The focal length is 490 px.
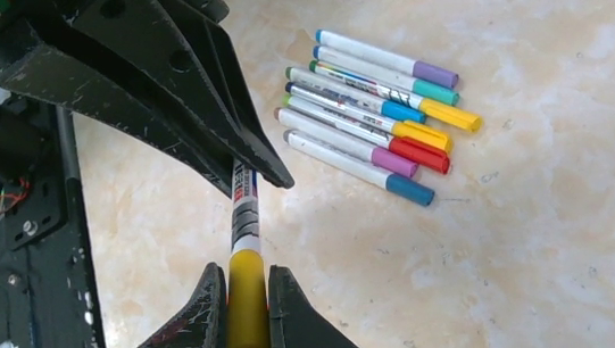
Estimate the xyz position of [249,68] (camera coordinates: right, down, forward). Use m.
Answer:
(-0.051, -0.091, 0.434)

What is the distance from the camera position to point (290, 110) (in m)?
0.387

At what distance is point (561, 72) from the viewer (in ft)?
1.087

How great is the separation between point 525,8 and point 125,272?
36.2 centimetres

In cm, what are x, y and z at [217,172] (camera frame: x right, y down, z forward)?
(-3.7, -0.1, 20.3)

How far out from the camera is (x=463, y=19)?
1.228 ft

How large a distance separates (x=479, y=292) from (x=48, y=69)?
25.4 cm

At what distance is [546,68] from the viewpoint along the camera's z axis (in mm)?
336

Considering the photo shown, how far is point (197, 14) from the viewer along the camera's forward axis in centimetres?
19.7

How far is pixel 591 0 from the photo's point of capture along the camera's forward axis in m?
0.345

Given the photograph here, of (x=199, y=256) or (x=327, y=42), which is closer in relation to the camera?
(x=199, y=256)

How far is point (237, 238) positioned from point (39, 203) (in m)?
0.373

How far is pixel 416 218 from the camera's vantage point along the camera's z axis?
325 mm

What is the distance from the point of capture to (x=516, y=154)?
0.320 meters

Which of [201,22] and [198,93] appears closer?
[198,93]

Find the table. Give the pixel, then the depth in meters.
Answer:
(584, 159), 0.304 meters

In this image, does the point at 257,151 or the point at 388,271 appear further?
the point at 388,271

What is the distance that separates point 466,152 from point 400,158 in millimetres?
42
